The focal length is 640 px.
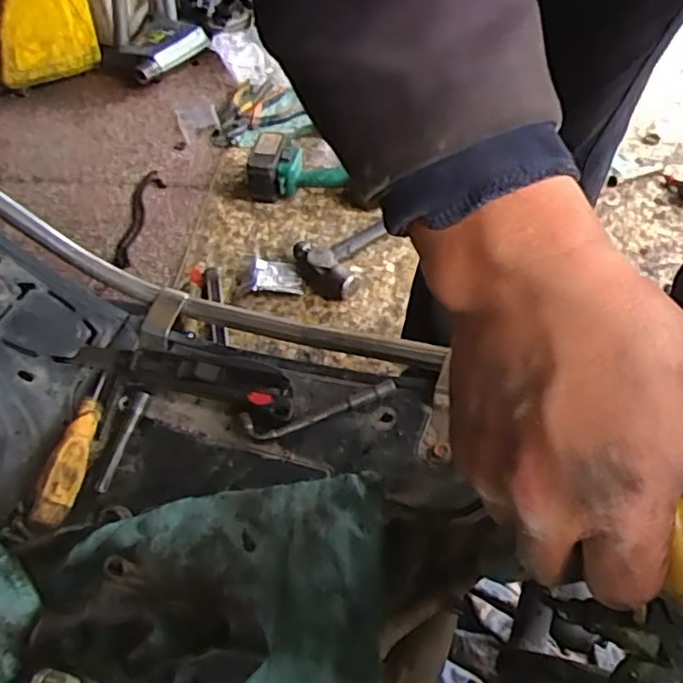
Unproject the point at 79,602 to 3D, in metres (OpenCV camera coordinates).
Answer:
(-0.146, 0.145, 0.355)

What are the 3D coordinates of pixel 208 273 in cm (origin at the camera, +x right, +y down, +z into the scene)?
(-21.3, -10.8, 102.2)

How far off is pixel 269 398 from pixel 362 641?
171 millimetres

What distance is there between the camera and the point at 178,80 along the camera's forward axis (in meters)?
1.466

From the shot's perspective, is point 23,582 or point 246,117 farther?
point 246,117

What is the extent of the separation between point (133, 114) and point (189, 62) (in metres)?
0.230

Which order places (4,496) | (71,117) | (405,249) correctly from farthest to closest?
(71,117) > (405,249) > (4,496)

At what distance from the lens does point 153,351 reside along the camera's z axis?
19.66 inches

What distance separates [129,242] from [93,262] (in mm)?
572

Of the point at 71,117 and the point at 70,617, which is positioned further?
the point at 71,117

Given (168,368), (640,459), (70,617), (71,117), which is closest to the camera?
(640,459)

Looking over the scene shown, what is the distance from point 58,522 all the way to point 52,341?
0.159m

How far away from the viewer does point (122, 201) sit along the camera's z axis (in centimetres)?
117.2

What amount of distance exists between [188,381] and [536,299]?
331mm

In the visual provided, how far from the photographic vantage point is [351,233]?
1078 millimetres

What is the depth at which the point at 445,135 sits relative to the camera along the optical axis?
0.202 meters

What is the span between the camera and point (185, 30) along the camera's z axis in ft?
5.110

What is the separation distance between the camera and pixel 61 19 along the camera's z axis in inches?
57.06

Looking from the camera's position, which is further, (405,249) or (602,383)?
(405,249)

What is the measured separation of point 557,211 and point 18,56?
159.2cm

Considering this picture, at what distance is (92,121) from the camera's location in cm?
138.3

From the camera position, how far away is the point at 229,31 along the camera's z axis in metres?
1.490

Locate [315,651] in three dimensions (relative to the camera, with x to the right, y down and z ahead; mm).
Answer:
(-15, 177, 364)
